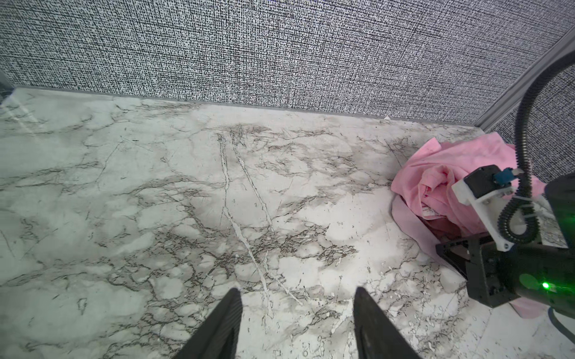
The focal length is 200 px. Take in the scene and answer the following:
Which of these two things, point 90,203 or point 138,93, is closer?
point 90,203

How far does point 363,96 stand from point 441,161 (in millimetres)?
271

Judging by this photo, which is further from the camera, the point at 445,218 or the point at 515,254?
the point at 445,218

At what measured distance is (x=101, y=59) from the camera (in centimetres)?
36.9

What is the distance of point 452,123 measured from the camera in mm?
626

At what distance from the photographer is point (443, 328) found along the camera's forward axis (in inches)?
10.92

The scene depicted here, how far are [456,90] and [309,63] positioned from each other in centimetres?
43.7

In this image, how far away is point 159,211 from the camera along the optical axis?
28.1 centimetres

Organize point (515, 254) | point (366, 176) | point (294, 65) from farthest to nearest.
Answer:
point (294, 65) → point (366, 176) → point (515, 254)

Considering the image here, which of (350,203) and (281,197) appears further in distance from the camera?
(350,203)

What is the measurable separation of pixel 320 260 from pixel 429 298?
0.171 metres

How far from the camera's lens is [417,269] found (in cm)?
31.8

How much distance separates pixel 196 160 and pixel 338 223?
25.9 cm

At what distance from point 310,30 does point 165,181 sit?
14.72 inches

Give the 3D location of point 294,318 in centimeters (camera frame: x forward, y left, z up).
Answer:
(24.6, 0.1, -15.4)

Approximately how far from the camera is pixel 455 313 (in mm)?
292

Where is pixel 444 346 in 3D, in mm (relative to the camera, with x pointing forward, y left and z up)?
(265, -197, -201)

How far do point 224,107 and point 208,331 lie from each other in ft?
1.402

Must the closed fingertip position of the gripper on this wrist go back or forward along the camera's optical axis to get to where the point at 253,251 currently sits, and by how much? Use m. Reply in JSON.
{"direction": "forward", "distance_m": 0.186}

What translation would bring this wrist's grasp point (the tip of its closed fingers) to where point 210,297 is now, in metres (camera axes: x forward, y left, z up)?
(0.145, 0.101, -0.076)

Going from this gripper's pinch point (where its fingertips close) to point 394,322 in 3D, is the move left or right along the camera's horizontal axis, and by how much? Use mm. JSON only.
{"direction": "right", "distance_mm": 132}

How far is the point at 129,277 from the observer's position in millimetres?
234

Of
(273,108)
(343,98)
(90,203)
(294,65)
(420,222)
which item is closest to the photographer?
(90,203)

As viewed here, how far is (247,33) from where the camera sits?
0.382 m

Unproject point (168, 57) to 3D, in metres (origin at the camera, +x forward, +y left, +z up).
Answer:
(0.387, 0.245, 0.230)

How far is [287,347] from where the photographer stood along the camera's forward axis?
230 millimetres

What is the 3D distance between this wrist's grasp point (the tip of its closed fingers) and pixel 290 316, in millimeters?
183
